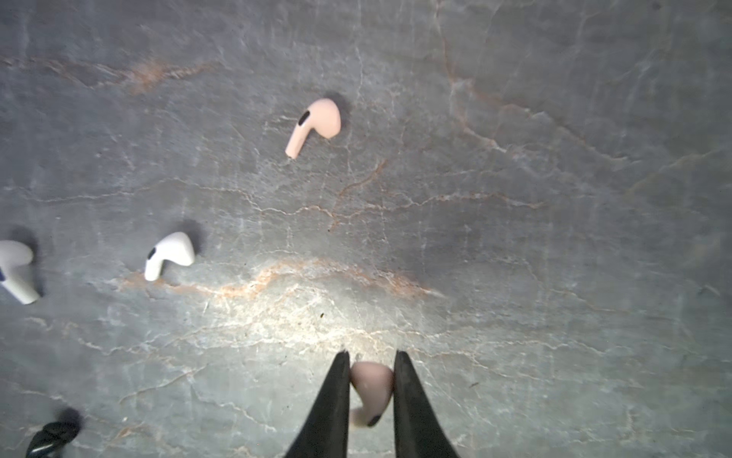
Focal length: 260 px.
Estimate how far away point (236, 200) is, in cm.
13.6
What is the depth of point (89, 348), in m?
0.144
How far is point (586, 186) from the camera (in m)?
0.135
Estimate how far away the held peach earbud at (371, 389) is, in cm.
8.8
